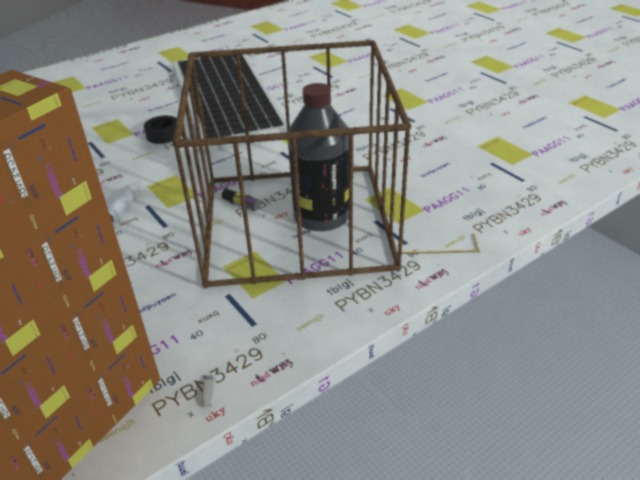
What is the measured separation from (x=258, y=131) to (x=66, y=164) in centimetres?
50.0

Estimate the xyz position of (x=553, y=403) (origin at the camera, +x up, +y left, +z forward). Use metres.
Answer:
(-0.415, -0.593, 1.570)

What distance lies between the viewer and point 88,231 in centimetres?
42.9

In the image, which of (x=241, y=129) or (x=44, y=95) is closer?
(x=44, y=95)

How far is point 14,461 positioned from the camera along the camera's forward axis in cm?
43.8

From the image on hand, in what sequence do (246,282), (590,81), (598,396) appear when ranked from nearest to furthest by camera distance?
(246,282), (590,81), (598,396)

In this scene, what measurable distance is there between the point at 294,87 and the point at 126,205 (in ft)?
1.26

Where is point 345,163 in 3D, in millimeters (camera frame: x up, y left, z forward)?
(84, -28, 680)

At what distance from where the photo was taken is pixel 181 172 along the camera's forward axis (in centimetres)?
55.9

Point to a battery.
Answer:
(236, 200)

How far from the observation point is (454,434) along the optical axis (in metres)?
1.51

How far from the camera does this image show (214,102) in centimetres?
94.6

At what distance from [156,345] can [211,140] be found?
20.4 centimetres

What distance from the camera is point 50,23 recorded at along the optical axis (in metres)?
3.83

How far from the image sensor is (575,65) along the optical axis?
1047mm

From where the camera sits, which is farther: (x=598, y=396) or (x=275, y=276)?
(x=598, y=396)

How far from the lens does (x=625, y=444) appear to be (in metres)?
1.48

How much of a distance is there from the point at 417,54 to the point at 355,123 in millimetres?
274

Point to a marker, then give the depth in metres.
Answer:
[123,200], 0.757 metres
